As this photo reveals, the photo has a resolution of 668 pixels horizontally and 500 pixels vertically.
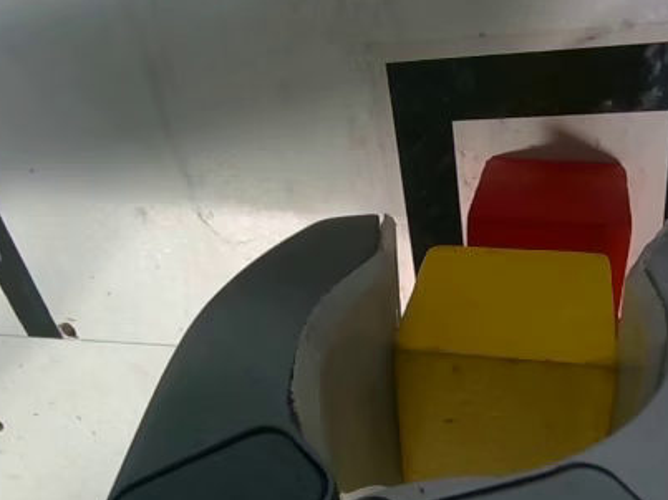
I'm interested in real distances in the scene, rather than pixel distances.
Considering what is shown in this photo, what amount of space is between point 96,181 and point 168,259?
3.8 centimetres

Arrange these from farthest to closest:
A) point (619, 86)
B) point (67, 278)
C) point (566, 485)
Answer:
point (67, 278) > point (619, 86) > point (566, 485)

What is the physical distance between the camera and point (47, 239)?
10.74 inches

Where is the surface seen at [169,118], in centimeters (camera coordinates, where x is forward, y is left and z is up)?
(22.4, 5.4, 4.4)

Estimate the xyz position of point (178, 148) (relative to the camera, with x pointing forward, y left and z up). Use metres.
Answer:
(0.229, 0.053, 0.035)

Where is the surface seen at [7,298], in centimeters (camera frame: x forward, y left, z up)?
(30.0, 14.5, -2.2)

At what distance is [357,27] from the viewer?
0.188m

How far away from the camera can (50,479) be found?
37.2 centimetres

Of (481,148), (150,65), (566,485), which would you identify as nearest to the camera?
(566,485)

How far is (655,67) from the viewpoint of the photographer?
0.166 metres

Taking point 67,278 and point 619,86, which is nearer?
point 619,86

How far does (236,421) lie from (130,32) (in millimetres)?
171

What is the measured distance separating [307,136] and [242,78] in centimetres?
2.6

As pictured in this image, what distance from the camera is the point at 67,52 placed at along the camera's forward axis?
0.225m

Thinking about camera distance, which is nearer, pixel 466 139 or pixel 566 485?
pixel 566 485

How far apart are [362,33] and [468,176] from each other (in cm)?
5.2

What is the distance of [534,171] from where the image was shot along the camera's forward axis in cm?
18.1

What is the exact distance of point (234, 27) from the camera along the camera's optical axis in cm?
20.0

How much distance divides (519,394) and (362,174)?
118 millimetres

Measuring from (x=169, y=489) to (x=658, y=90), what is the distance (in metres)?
0.160

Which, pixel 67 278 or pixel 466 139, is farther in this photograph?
pixel 67 278

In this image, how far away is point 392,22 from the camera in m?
0.184

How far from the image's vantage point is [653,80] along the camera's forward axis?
6.61 inches
